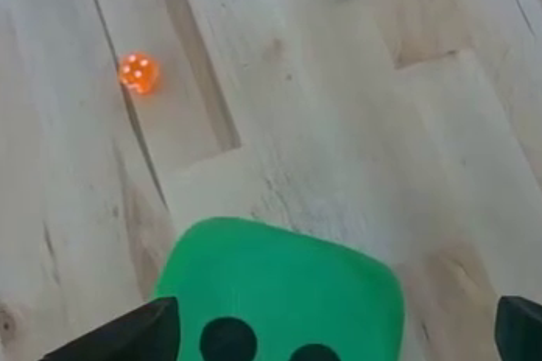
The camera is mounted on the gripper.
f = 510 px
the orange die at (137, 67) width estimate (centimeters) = 1.8
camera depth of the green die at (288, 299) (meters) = 0.153
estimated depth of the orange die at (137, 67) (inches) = 9.4
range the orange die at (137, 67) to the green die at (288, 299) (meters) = 0.149
